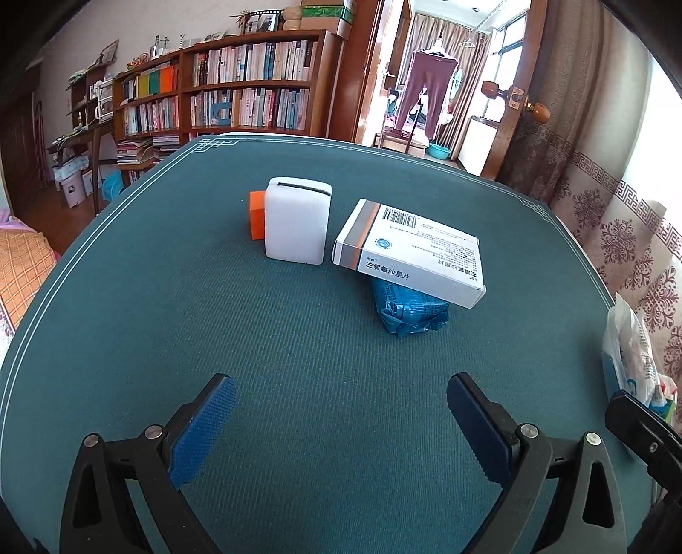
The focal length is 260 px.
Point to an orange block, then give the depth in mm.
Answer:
[257,215], 196 mm

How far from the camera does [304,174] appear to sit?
30.9 centimetres

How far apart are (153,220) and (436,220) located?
32.0 centimetres

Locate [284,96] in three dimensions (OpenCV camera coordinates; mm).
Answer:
(-268, -940, 924)

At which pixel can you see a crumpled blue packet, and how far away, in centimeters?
(409,313), 16.3 centimeters

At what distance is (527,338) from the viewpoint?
18.9cm

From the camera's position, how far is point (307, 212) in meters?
0.167

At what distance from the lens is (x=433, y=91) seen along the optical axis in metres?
1.723

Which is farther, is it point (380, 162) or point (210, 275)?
point (380, 162)

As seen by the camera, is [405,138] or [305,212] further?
[405,138]

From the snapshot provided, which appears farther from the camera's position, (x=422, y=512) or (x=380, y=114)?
(x=380, y=114)

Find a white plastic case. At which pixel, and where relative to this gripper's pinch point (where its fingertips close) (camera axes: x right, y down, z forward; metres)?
[299, 224], offset (-0.030, -0.087, 0.044)

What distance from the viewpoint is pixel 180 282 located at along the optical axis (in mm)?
174

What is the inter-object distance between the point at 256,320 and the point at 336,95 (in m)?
1.317

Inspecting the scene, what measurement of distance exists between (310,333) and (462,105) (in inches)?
179.78

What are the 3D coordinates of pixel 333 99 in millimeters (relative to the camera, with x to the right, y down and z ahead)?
(-46, -985, 1019)

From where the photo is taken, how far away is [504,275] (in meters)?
0.241

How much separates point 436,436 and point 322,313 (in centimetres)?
10.8

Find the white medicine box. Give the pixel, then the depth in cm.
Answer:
(411, 252), 16.4 cm

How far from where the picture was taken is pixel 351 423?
0.131 m

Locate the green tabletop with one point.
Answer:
(299, 341)

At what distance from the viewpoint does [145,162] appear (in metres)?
1.218
